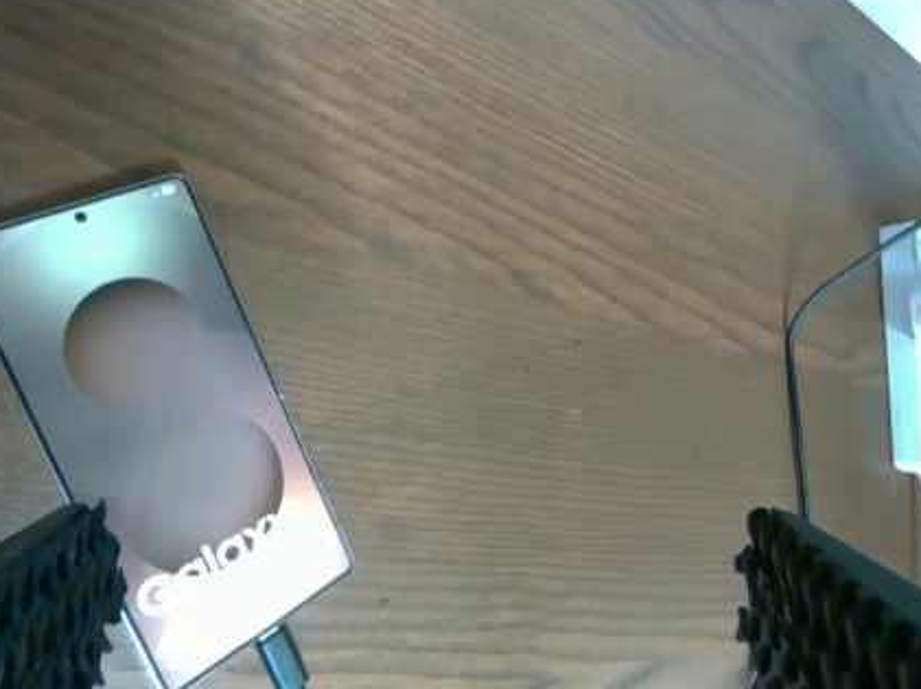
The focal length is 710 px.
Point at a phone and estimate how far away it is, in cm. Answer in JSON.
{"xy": [99, 287], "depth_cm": 23.6}
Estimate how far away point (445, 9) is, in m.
0.354
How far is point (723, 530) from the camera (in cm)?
42.9
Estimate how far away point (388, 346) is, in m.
0.308
